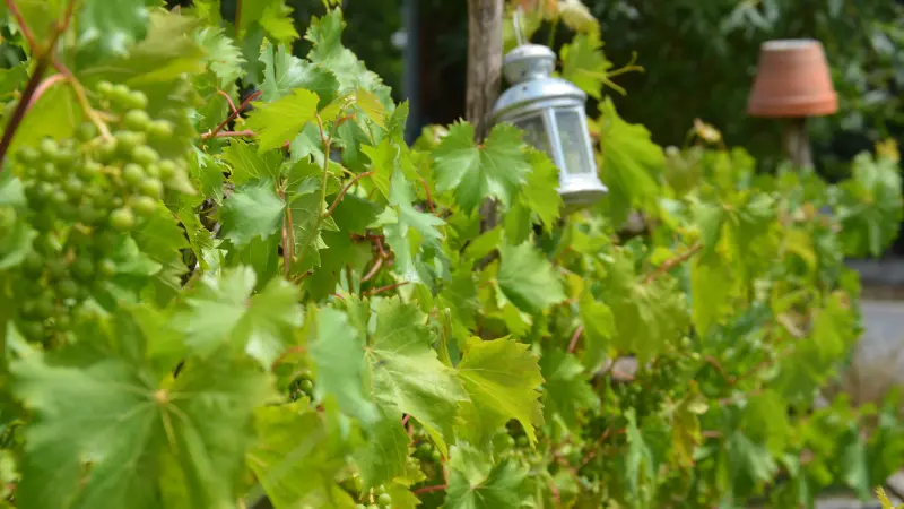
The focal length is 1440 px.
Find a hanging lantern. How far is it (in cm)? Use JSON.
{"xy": [552, 121], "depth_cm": 153.0}
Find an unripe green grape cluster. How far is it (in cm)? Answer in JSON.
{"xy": [88, 206], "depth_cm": 88.9}
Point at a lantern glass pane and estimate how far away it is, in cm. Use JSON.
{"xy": [573, 141], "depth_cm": 155.1}
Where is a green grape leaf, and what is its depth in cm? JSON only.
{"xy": [410, 368], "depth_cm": 105.9}
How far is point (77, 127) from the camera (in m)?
0.904
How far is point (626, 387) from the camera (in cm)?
165.2
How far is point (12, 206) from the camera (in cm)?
89.6
